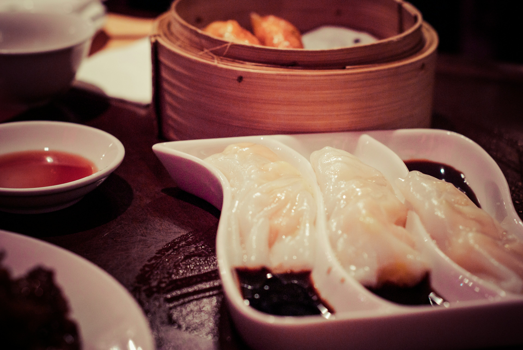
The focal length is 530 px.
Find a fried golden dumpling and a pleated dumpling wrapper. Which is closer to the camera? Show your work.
Fried golden dumpling: pixel (231, 32), depth: about 30.4 cm
Pleated dumpling wrapper: pixel (366, 222), depth: about 21.0 cm
Comparison: 21.0 < 30.4
Answer: pleated dumpling wrapper
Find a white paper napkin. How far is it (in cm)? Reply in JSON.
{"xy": [120, 72], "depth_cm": 38.1}
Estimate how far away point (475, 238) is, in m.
0.21
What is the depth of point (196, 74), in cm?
27.1
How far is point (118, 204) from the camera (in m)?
0.26
